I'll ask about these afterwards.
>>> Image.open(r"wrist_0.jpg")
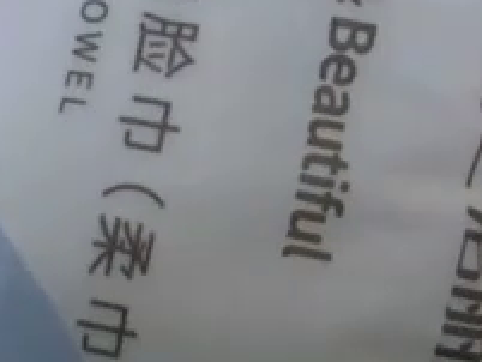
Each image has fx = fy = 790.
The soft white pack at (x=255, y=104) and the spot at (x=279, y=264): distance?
16 mm
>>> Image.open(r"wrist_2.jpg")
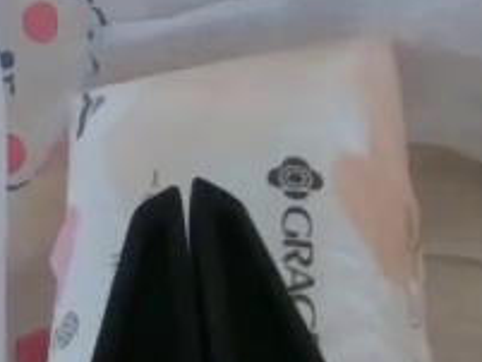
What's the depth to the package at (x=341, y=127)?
193 mm
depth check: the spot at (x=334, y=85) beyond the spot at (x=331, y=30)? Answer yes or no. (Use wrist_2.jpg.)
no
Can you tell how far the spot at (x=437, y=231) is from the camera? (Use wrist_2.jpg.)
295 mm
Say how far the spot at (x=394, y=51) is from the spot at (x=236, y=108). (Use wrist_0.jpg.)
18 mm
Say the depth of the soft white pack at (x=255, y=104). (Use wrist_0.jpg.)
82 mm
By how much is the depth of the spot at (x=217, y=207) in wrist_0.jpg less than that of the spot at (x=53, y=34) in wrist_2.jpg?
161 mm
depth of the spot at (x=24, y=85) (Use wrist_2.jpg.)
228 mm
